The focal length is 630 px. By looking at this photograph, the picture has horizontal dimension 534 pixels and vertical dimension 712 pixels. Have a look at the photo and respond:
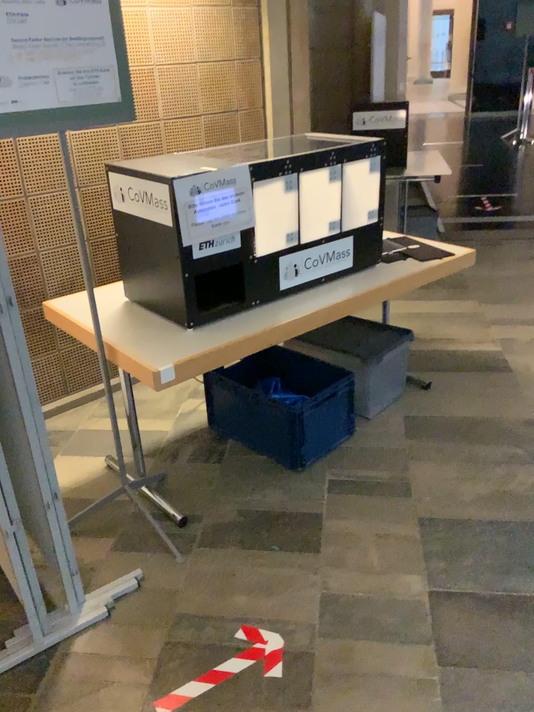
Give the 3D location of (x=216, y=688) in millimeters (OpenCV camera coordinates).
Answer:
(-138, 904, 1729)

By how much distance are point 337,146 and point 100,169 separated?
3.86ft

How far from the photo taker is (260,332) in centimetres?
214

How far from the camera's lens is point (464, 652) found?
1.79 m

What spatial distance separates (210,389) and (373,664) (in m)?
1.42

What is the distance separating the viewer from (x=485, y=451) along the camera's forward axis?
266cm

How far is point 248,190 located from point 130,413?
98 cm

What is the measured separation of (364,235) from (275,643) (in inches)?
62.2

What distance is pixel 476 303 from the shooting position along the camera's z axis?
4204 mm

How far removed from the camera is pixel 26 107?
1.70 metres

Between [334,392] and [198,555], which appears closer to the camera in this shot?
[198,555]

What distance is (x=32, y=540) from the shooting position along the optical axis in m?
2.02

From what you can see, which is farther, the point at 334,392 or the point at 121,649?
the point at 334,392

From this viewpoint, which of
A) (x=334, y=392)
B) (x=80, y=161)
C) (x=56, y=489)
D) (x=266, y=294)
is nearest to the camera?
(x=56, y=489)

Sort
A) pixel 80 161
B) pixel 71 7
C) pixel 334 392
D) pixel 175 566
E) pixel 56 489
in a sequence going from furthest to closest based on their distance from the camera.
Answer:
pixel 80 161
pixel 334 392
pixel 175 566
pixel 56 489
pixel 71 7

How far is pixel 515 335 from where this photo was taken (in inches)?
145

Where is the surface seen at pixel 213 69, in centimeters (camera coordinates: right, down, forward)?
(-28, -149, 324)

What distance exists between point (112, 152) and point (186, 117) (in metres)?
0.47

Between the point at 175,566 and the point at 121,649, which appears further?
the point at 175,566

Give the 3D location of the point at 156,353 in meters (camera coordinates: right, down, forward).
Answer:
(-0.35, -0.01, 1.97)

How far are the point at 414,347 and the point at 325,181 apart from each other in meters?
1.56

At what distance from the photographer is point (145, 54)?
114 inches

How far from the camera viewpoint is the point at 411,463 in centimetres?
262
